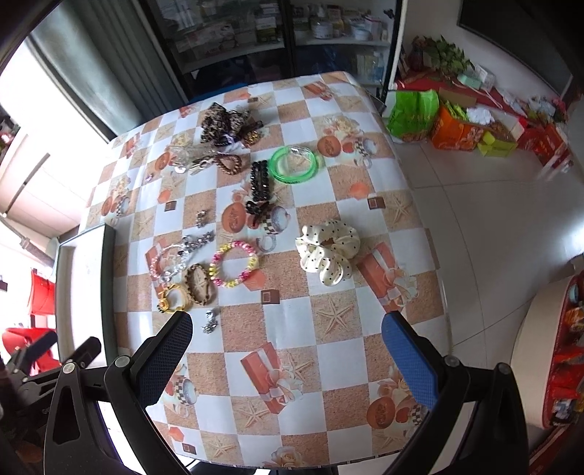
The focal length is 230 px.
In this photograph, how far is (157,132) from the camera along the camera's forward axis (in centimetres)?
45.8

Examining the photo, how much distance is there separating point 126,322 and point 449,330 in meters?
0.523

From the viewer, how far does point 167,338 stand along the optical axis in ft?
0.283

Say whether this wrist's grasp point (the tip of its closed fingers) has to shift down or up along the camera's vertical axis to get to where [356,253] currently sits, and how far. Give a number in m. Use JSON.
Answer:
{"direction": "up", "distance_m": 0.031}

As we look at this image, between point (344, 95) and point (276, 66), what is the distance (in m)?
0.548

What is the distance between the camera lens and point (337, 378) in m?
0.253

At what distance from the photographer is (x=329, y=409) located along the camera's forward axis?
0.789ft

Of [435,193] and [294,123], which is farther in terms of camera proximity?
[435,193]

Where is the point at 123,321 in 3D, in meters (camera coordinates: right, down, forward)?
(-0.291, 0.130, 0.312)

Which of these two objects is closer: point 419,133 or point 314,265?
point 314,265

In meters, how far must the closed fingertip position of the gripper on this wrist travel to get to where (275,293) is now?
0.174

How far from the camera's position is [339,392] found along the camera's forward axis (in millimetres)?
247

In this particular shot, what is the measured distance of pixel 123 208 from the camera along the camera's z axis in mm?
390

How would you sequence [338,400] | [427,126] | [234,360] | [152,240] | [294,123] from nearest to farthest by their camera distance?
[338,400] → [234,360] → [152,240] → [294,123] → [427,126]

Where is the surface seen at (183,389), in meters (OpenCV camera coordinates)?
(-0.157, 0.213, 0.268)

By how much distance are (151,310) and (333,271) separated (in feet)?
0.954

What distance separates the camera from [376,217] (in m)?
0.308

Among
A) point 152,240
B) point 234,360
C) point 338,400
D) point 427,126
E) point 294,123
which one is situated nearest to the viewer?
point 338,400

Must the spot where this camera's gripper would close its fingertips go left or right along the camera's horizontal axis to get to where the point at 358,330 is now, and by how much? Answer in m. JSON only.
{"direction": "right", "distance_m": 0.093}

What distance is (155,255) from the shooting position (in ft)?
1.124

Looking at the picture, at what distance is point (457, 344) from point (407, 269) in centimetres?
81.1

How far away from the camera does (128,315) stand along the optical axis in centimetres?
31.4

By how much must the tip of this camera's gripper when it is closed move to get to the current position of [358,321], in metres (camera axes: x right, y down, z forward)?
(0.094, 0.058, 0.144)

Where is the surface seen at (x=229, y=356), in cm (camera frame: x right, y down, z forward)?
(-7.9, 14.8, 28.0)

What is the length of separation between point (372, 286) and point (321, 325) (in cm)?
8.6

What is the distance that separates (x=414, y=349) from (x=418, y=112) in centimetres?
118.7

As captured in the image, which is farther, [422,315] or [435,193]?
[435,193]
